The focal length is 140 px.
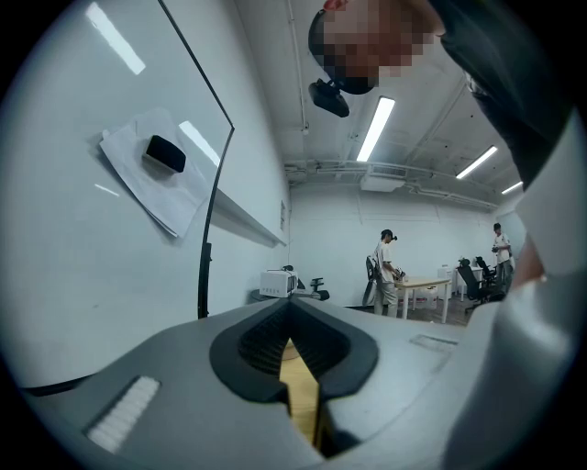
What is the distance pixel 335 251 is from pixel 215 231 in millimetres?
2622

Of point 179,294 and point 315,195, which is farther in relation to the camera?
point 315,195

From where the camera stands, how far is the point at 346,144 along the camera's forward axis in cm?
228.9

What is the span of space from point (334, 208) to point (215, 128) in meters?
3.090

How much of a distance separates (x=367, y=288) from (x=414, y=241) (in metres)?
2.133

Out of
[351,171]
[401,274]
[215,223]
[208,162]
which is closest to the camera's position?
[208,162]

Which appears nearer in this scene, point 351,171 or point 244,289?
point 244,289

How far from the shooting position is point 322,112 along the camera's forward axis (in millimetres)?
1753

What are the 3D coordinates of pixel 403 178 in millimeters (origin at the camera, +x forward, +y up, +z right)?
(2552, 1254, 2509)

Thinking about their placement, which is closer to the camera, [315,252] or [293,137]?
[293,137]

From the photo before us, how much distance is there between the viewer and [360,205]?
10.443ft

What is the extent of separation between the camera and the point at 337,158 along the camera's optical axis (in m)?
2.738

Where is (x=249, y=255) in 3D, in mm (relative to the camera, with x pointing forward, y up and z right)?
(1483, -247, -488)

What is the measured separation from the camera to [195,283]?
382mm

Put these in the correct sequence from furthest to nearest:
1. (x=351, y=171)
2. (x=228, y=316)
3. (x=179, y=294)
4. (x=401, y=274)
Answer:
(x=351, y=171) > (x=401, y=274) > (x=179, y=294) > (x=228, y=316)

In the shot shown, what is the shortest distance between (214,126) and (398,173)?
348.4 centimetres

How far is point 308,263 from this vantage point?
119.08 inches

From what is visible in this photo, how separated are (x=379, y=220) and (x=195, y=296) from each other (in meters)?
3.647

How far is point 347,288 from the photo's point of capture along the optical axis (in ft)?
9.237

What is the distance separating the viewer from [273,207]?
196.1cm

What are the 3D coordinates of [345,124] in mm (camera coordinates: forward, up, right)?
(1919, 1860, 889)

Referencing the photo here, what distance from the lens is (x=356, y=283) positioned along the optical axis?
2.818 meters

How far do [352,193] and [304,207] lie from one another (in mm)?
1301
